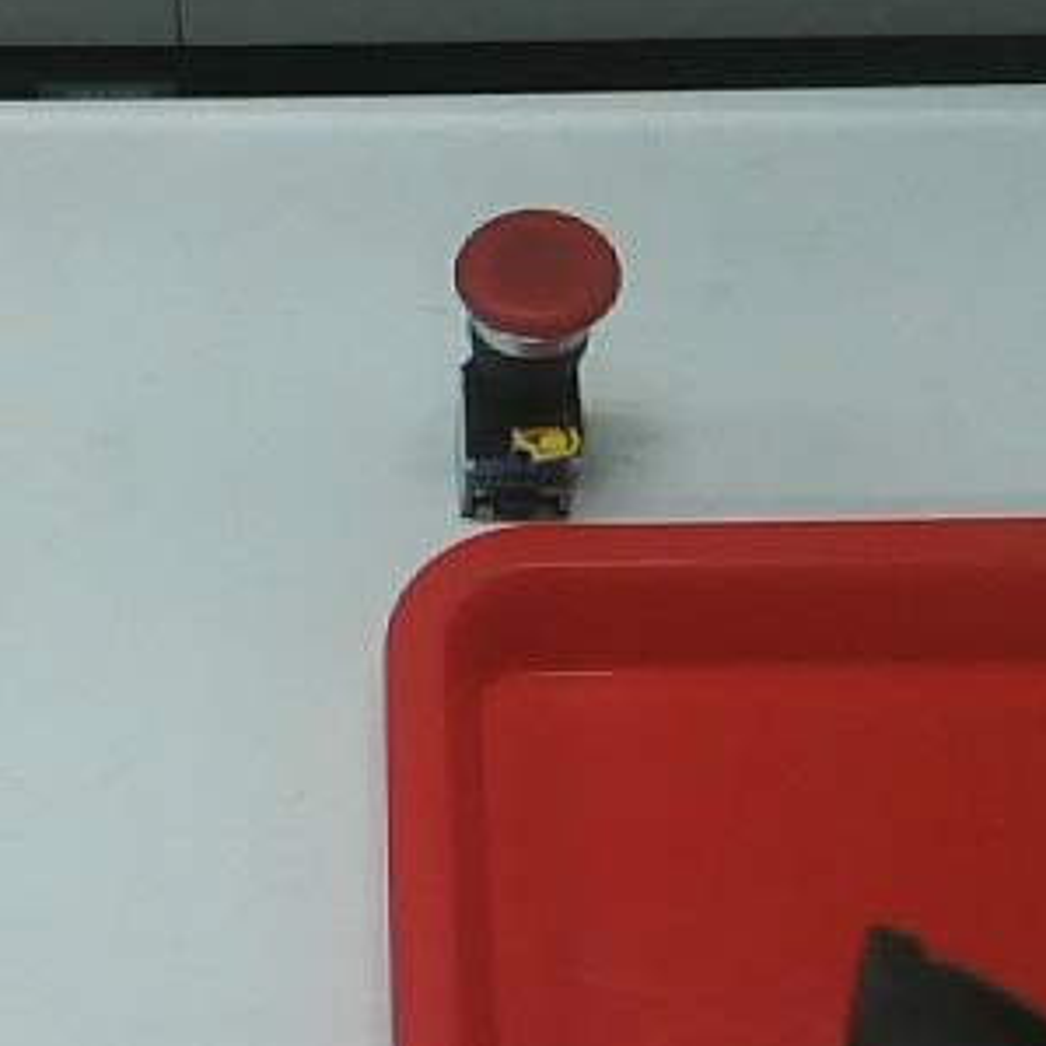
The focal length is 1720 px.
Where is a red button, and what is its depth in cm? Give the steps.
Pixel: (536, 271)
Edges: (456, 274), (620, 274)
Span in the image = 620 - 456 = 164 px
Real span ~ 3.7 cm
Distance from the camera = focal length * real span / span in the image = 1720 * 3.7 / 164 = 38.8 cm
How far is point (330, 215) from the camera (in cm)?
50.9
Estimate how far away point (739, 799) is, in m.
0.402
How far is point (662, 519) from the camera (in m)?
0.448
